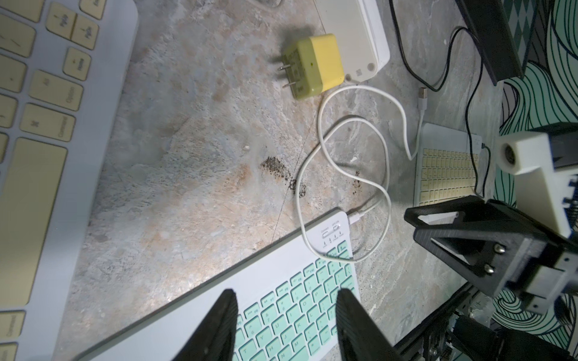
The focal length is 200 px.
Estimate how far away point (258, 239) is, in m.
0.18
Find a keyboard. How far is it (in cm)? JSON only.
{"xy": [67, 41], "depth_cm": 11.3}
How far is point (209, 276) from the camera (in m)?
0.17
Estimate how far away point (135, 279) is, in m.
0.14
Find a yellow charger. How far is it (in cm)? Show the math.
Position in the image: (312, 58)
Edges: (286, 72), (340, 59)
Size in pixels = √((340 - 286)² + (72 - 59)²) = 56 px
Actual size ≈ 5.0 cm
Depth = focal length × actual size / size in pixels = 200 × 5.0 / 56 = 17.9 cm
